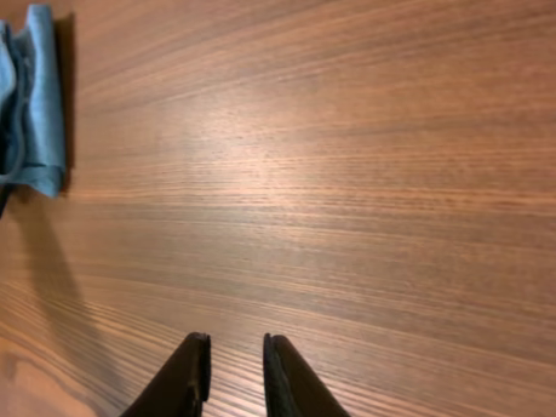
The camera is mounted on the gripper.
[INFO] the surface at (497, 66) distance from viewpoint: 24.8 cm.
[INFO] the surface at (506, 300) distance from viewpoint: 24.4 cm.
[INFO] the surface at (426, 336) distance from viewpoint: 26.5 cm.
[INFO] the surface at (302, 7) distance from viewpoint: 31.0 cm.
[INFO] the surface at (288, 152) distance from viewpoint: 31.4 cm.
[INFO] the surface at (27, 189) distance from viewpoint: 50.8 cm.
